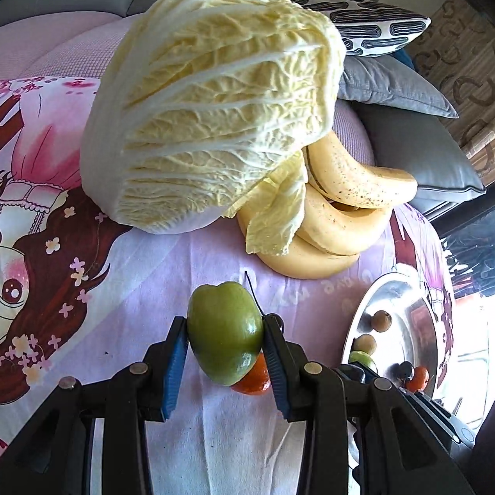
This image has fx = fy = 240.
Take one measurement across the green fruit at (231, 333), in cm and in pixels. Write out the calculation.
Real span ≈ 3.6 cm
Opposite edges: (189, 339), (263, 329)
Span in the image = √((263 - 189)² + (339 - 329)²) = 75 px
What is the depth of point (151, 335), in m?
0.16
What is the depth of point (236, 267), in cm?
19.3
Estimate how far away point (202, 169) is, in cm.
8.6
